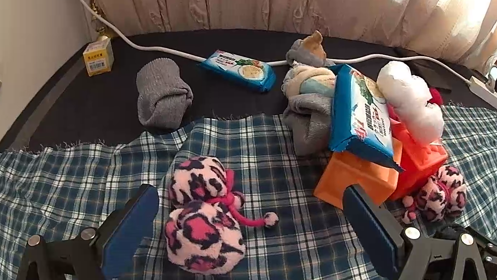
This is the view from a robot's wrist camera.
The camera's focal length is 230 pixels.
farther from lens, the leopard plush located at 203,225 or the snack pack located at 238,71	The snack pack
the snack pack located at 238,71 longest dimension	10.2 cm
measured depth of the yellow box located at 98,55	29.8 cm
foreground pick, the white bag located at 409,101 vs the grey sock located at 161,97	The white bag
